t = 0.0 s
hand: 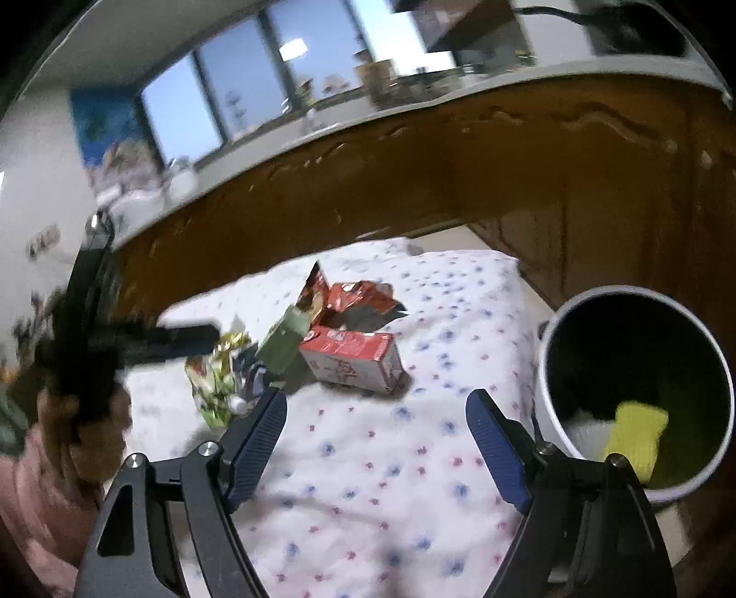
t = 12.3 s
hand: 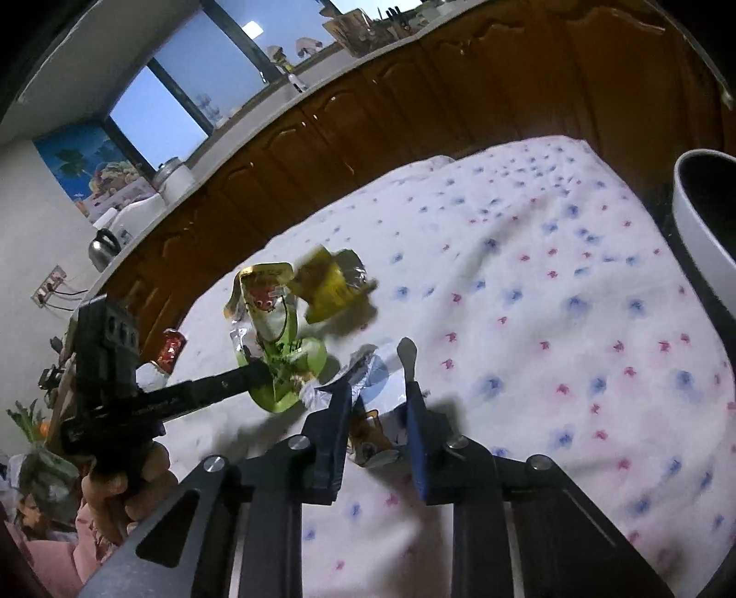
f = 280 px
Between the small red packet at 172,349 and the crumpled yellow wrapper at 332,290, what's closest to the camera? the crumpled yellow wrapper
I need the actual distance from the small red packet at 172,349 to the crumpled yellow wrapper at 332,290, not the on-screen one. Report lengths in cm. 48.6 centimeters
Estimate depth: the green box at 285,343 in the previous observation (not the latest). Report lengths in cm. 25.9 centimeters
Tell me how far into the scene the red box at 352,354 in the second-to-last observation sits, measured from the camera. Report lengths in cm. 22.8 centimeters
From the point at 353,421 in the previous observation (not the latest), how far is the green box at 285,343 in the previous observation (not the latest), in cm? 9.7 centimeters
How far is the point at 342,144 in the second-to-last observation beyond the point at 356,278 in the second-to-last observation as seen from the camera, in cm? 86.7 centimeters
